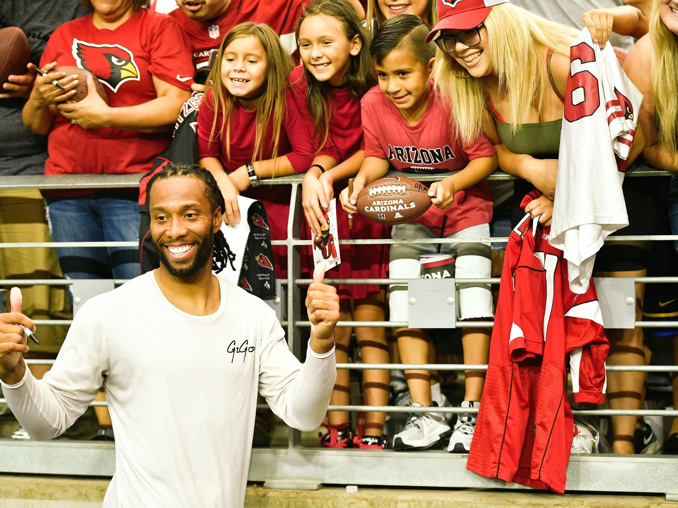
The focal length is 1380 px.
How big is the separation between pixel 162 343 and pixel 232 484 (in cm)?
56

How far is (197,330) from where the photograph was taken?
4779 mm

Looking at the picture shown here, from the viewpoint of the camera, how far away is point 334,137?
652cm

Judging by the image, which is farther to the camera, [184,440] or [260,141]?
[260,141]

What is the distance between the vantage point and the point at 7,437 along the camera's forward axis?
290 inches

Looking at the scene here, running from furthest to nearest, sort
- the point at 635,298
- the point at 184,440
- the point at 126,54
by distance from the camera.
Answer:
the point at 126,54 → the point at 635,298 → the point at 184,440

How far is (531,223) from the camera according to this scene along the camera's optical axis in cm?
562

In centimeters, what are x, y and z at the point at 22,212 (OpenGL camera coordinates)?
(-168, 22, -730)

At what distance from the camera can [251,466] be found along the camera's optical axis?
6142 millimetres

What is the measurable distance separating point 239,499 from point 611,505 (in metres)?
1.60

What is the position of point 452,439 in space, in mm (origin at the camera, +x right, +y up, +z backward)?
(481, -792, -5870)

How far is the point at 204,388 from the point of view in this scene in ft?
15.6

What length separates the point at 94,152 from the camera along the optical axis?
692cm

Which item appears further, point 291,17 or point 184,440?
point 291,17

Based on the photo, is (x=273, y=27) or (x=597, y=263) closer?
(x=597, y=263)

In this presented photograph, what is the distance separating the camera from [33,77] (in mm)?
7306

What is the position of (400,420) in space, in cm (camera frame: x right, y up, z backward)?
(32, -85, -705)

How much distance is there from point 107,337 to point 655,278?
7.14ft

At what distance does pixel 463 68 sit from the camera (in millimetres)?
5655

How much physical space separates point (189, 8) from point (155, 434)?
3241 millimetres

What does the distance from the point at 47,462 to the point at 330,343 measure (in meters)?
2.39

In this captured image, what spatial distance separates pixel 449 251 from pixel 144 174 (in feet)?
4.71

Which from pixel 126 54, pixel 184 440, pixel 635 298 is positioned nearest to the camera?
pixel 184 440
